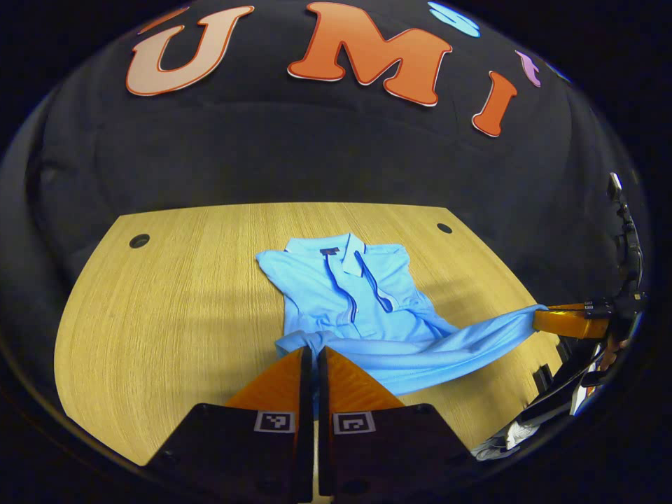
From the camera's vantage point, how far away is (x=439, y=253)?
0.546 meters

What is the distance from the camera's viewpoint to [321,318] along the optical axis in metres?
0.313

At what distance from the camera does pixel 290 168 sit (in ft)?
1.692

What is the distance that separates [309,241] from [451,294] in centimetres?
33.2

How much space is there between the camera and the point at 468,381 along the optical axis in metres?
0.255

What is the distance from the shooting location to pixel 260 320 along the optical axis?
1.003 ft

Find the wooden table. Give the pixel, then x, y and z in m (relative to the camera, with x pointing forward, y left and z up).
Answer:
(175, 308), at (0.281, 0.255, -0.103)

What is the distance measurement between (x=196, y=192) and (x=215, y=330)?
1.377 ft

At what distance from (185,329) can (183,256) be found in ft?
0.618

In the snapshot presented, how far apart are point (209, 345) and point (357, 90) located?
2.031 ft

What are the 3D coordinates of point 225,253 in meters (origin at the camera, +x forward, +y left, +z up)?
(0.409, 0.221, -0.002)

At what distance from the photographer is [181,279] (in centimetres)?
33.0

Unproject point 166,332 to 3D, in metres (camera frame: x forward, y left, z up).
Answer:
(0.243, 0.251, -0.137)

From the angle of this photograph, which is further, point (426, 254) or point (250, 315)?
point (426, 254)

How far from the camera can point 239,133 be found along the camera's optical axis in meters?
0.399

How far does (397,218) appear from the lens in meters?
0.662

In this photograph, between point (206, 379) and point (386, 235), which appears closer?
point (206, 379)

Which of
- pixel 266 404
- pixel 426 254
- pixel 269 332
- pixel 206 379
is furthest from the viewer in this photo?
pixel 426 254

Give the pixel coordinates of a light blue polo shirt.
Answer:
(357, 294)
